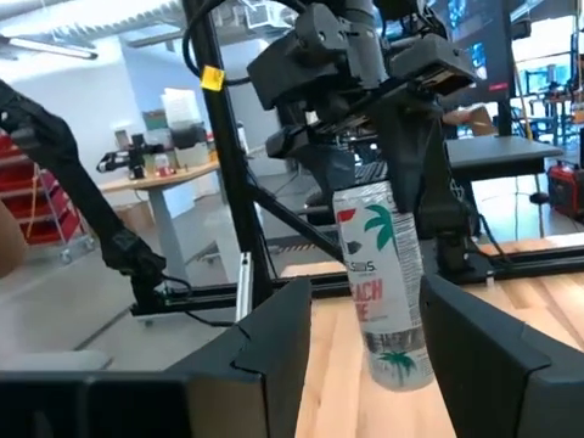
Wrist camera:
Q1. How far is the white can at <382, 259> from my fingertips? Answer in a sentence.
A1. The gap is 17.1 cm.

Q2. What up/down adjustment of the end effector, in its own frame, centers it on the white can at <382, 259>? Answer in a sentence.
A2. Move 6.9 cm down.

